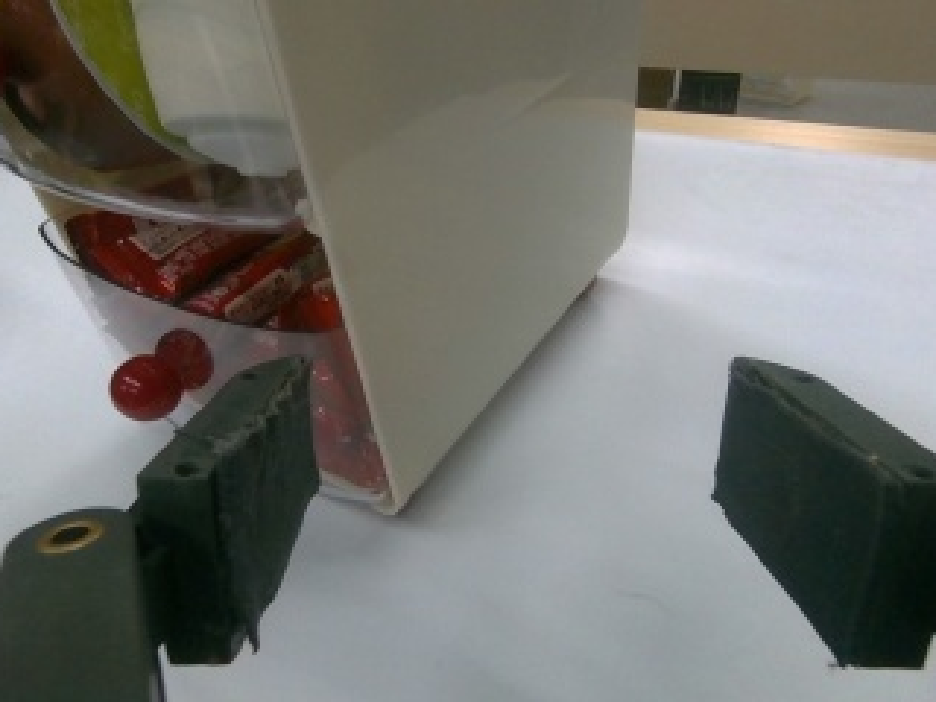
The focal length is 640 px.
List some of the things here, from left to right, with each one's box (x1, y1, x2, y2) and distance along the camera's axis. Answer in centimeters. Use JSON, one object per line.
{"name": "red snack packet", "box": [67, 211, 275, 301], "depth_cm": 19.0}
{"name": "red cherry", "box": [108, 354, 184, 421], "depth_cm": 15.9}
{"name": "red cherry", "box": [155, 328, 214, 389], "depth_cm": 16.4}

